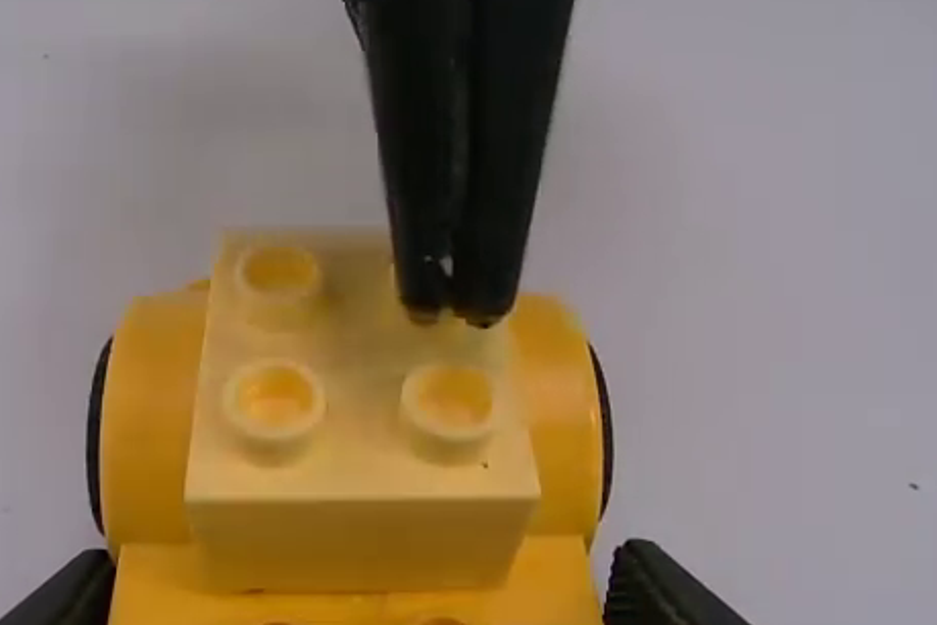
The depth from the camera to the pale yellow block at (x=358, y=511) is 6.9 centimetres.
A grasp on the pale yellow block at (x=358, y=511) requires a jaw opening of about 3.0 centimetres.
